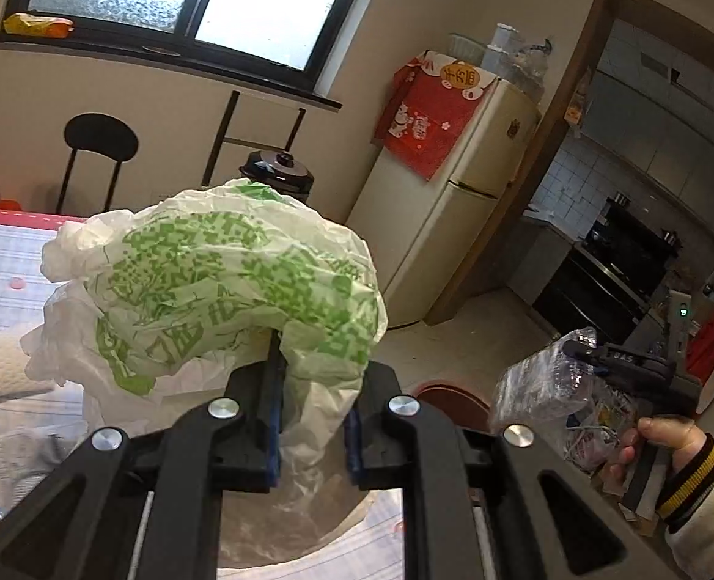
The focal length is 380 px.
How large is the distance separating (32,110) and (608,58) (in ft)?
13.07

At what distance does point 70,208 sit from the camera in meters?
1.12

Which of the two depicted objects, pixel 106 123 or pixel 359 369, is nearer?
pixel 359 369

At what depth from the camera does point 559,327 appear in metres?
3.02

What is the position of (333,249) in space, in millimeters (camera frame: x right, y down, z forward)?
(-7, -12, 114)

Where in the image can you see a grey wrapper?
(11,463)

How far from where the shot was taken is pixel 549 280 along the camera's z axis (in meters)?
3.06

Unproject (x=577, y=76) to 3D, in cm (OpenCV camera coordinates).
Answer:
(119.8, -104.2, 148.0)

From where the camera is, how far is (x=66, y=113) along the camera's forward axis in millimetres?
885

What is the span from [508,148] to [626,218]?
7.196 feet

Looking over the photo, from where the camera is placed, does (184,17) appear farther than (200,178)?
No

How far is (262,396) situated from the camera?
0.271 ft

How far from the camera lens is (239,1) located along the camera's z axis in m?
1.11

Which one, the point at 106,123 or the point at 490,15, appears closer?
the point at 106,123

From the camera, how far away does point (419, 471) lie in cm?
6.5

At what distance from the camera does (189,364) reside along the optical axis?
109 mm

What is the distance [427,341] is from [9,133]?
7.242 feet

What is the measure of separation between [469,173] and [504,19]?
1.09 m
